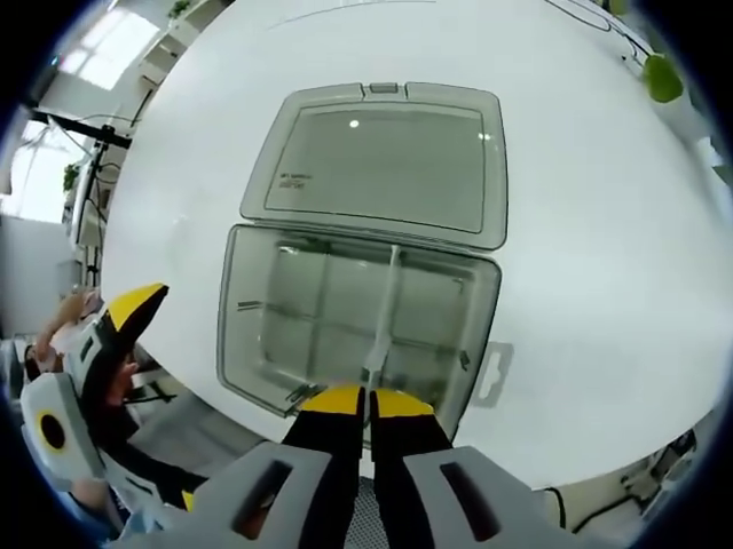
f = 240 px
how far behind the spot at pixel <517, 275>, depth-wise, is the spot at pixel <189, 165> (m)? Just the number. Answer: 0.083
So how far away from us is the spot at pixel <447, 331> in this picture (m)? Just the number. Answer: 0.147
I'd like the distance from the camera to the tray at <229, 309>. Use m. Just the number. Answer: 0.144
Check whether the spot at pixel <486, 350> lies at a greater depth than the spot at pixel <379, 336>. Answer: nope
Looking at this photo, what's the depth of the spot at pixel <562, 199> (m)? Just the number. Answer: 0.127
